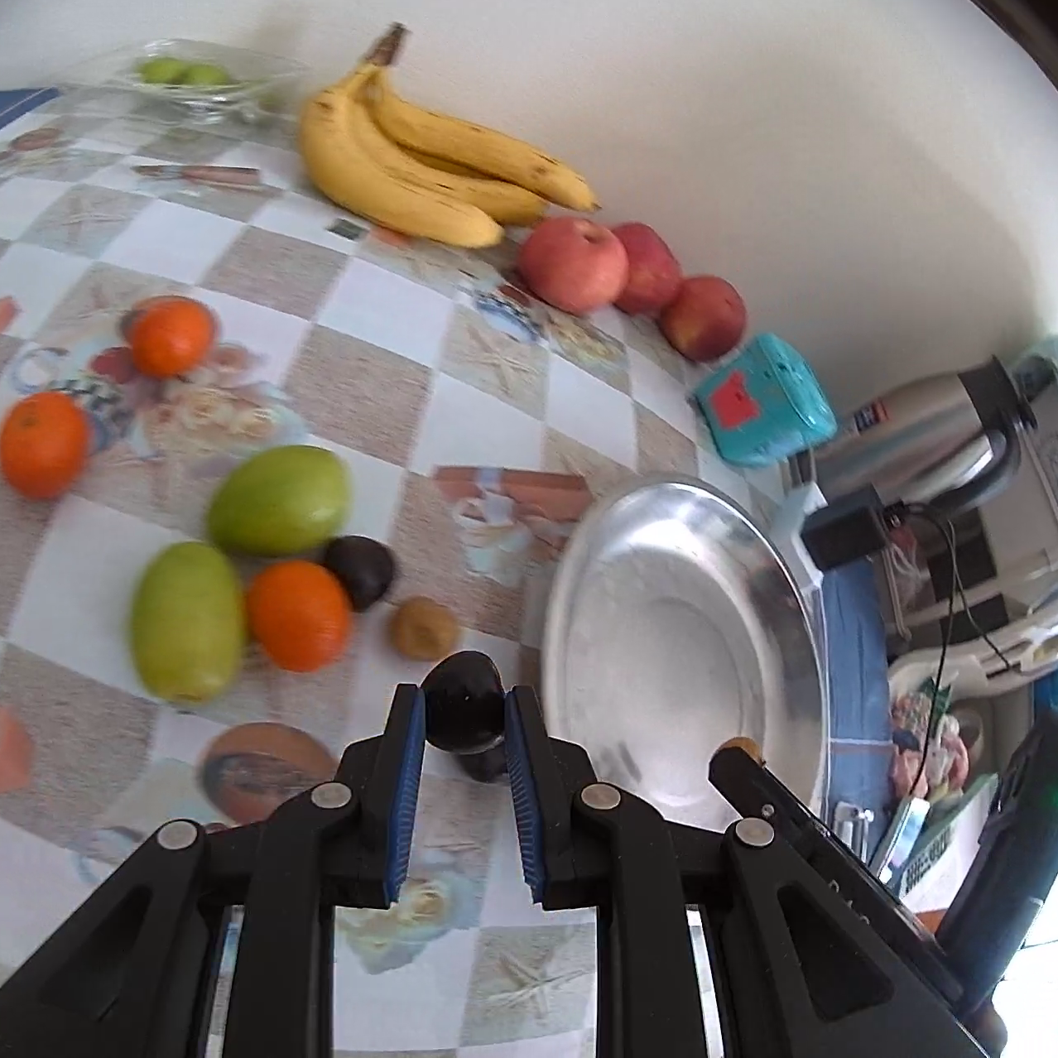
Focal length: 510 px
| direct distance the steel plate at (677, 645)–the orange at (300, 615) | 0.206 meters |
| the orange at (300, 615) aperture needed | 0.033 meters |
| the orange at (300, 615) z distance from camera | 0.151 meters |
